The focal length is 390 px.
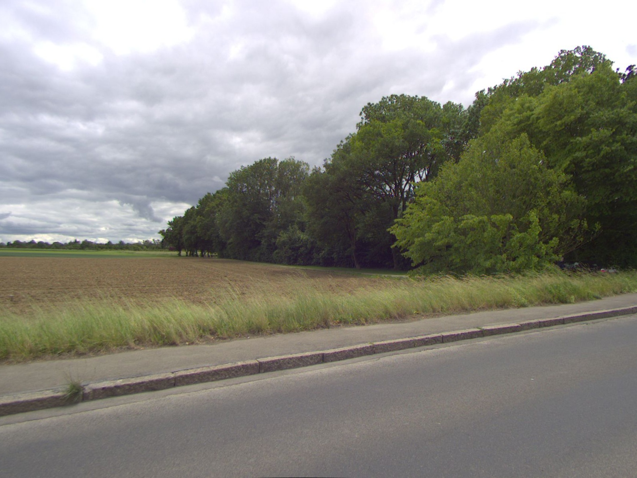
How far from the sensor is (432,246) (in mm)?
21857

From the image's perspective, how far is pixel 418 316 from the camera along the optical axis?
8.84 metres

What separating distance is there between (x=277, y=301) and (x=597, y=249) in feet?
87.3

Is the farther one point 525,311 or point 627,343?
point 525,311

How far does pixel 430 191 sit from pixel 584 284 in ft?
31.5

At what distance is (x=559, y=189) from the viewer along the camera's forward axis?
2199cm

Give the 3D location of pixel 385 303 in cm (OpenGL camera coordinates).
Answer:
(151, -141, -894)

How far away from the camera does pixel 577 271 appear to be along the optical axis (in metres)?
14.9

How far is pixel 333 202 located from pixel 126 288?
3454cm

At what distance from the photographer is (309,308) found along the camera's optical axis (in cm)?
804

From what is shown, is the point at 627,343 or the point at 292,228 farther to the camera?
the point at 292,228

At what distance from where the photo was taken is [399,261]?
52837mm

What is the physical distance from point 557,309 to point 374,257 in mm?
47194

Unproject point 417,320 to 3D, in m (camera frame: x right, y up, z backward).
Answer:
(2.10, -1.66, -8.37)

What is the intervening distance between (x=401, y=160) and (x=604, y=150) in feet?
82.2

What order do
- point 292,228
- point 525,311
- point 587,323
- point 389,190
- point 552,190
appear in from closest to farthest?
point 587,323 → point 525,311 → point 552,190 → point 389,190 → point 292,228

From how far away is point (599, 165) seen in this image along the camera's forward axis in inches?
857

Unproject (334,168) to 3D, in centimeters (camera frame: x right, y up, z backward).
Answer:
(208, 891, -5153)

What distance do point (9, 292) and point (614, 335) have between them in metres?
26.1

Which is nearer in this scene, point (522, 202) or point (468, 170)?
point (468, 170)

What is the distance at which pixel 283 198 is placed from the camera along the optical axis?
79.2 m

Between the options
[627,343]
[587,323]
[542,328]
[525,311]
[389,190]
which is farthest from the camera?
[389,190]

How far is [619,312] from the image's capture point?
34.8 feet
